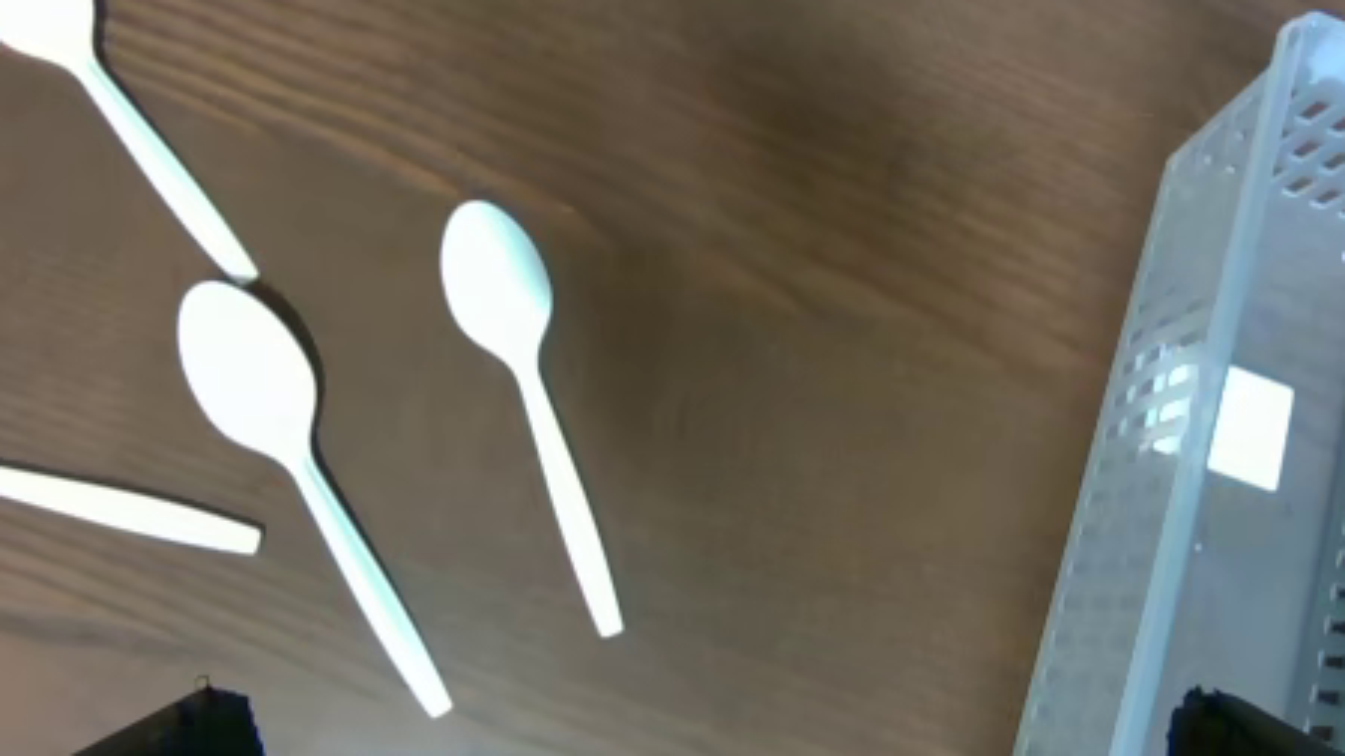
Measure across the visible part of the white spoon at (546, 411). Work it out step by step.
Physical span ≈ 14.6 cm
Edge pixels: (464, 204), (609, 568)
Span in the image = √((609 − 464)² + (568 − 204)²) = 392 px
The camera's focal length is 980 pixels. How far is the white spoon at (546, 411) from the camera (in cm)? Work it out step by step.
Distance from the camera = focal length × physical span ÷ span in the image = 980 × 14.6 ÷ 392 = 36.5 cm
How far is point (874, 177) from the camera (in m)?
0.393
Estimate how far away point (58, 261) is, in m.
0.342
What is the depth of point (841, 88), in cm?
39.8
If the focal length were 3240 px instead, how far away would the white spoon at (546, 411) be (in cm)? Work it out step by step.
Distance from the camera = focal length × physical span ÷ span in the image = 3240 × 14.6 ÷ 392 = 120.7 cm
